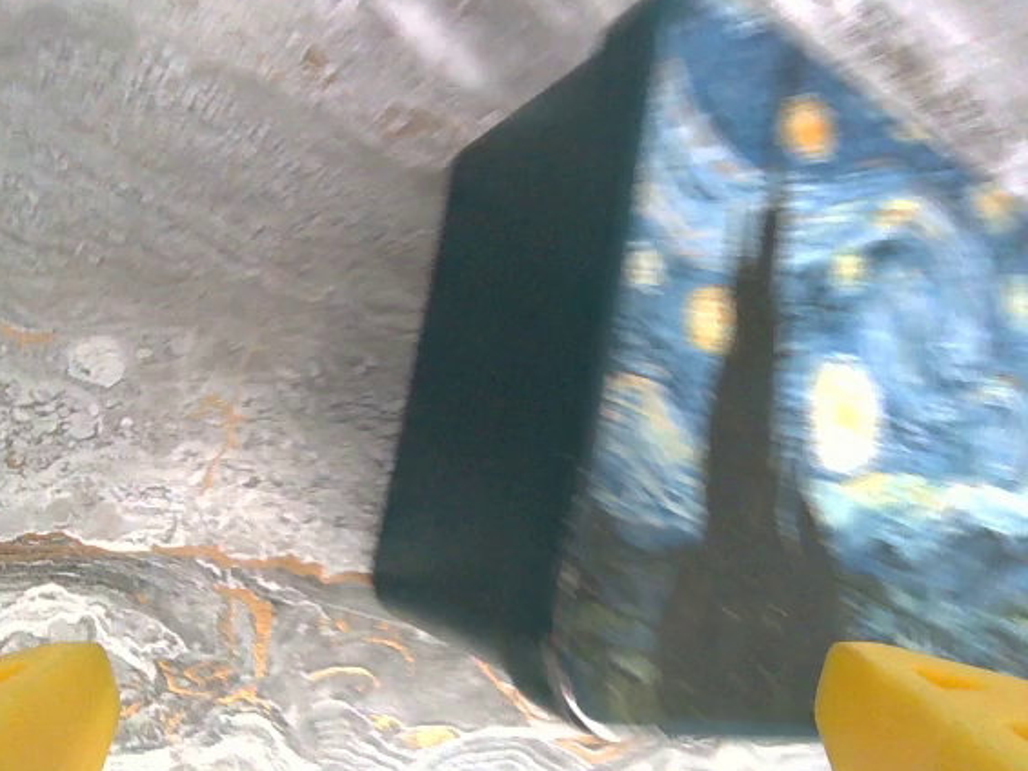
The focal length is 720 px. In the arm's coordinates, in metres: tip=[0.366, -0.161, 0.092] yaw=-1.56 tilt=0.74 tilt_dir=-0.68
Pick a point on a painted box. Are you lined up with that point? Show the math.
Painted box: pixel (714, 440)
Where the gripper would land if lowered vertically: (295, 602)
Offset right in the image ≈ 0.048 m
Offset up in the image ≈ 0.033 m
Image right, in the arm's axes = (cos(yaw), sin(yaw)) = (cos(-1.56), sin(-1.56)) = (0.011, -1.000)
Image up, in the arm's axes = (-sin(yaw), cos(yaw)) = (1.000, 0.011)
Move = offset right × image right + offset up × image up = 0.048 × (0.011, -1.000) + 0.033 × (1.000, 0.011) = (0.034, -0.048) m
Target = tip + move = (0.366, -0.161) + (0.034, -0.048) = (0.400, -0.209) m
Length of the move = √(0.034² + (-0.048)²) = 0.059 m
Lined up (within 0.02 m)? 0.059 ≥ 0.02, so no
